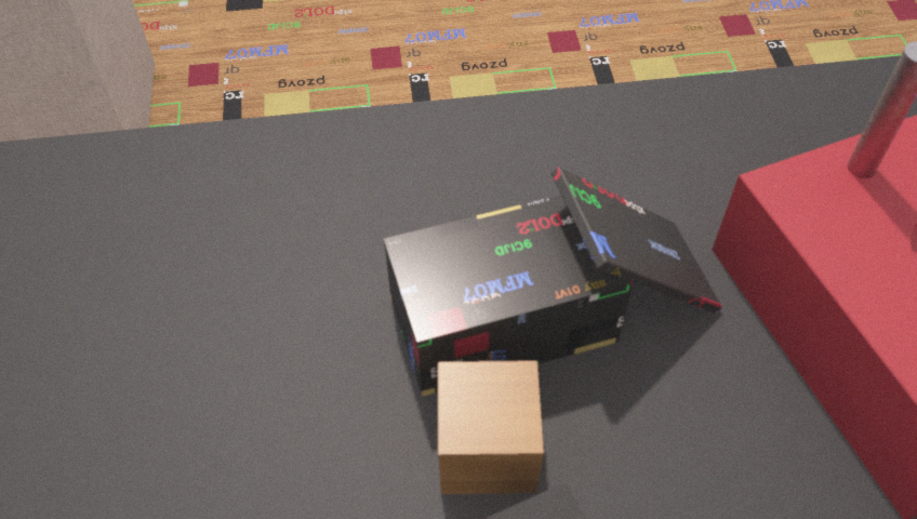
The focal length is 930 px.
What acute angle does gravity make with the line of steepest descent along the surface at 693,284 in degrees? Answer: approx. 46°
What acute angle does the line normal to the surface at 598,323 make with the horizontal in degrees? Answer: approx. 0°
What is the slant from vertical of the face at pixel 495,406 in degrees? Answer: approx. 90°
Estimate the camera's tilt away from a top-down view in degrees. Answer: approx. 36°
